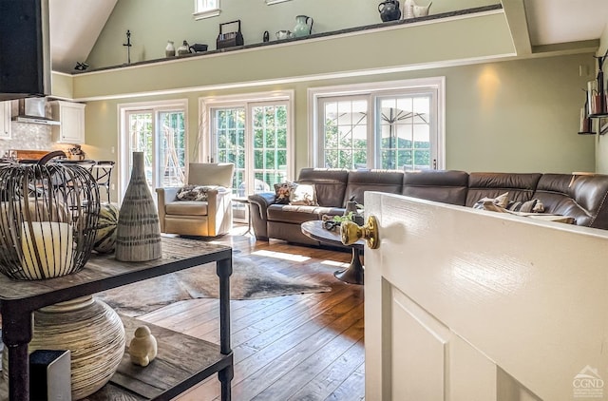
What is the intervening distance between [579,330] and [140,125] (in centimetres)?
857

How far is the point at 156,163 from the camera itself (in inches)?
312

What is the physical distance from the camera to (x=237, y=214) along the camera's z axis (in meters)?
7.31

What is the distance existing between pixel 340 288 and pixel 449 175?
216 cm

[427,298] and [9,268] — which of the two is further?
[9,268]

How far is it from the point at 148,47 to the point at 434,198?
19.8 ft

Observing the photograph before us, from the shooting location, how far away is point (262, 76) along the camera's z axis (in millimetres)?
5953

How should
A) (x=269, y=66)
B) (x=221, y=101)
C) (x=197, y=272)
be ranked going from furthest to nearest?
1. (x=221, y=101)
2. (x=269, y=66)
3. (x=197, y=272)

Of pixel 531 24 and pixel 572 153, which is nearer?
pixel 531 24

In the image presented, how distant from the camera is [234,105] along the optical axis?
6980 millimetres

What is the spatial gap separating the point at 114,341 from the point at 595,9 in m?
3.97

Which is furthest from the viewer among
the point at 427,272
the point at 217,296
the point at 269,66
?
the point at 269,66

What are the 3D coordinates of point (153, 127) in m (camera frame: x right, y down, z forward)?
(-2.79, -1.35, 7.83)

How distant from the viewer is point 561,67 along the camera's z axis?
4648 mm

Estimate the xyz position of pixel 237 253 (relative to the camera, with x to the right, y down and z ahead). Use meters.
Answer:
(-0.75, 0.60, 4.80)

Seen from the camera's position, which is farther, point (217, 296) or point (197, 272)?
point (197, 272)

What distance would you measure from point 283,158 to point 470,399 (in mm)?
6266

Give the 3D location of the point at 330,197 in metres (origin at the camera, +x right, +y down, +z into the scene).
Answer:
(0.35, -0.04, 5.58)

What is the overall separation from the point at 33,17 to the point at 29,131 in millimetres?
7732

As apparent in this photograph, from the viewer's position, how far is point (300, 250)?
16.6 feet

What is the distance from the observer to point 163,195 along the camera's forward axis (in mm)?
5781

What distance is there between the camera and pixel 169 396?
43.9 inches

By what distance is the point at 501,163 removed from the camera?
5.08 m
